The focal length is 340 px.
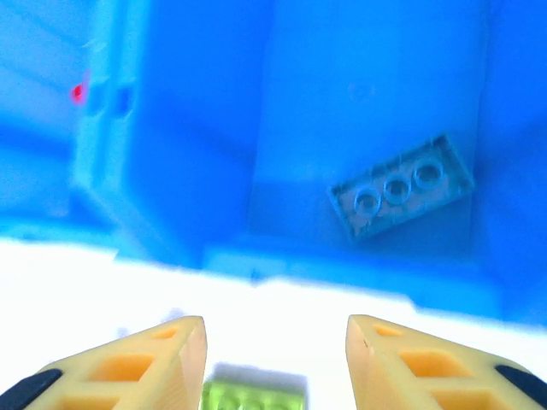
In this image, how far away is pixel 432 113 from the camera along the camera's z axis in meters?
0.185

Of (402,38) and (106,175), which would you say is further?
(402,38)

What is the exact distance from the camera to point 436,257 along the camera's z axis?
0.578 feet

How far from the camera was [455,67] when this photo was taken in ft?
0.602

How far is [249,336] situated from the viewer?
0.693 ft

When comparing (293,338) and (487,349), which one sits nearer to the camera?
(487,349)

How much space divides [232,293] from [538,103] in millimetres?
180

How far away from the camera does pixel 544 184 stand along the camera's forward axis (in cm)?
9.8

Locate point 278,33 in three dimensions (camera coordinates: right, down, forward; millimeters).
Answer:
(6, -113, 218)

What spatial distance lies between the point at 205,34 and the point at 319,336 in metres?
0.174

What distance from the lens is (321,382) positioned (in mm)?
195

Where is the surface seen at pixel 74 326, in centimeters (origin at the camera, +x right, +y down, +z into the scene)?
(-14.9, 9.2, 25.5)

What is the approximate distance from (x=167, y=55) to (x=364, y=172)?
4.35 inches

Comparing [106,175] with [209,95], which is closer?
[106,175]

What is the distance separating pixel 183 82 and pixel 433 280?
0.436 feet

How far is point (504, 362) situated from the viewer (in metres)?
0.064

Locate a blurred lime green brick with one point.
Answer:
(254, 397)

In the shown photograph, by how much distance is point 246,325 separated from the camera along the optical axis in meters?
0.212
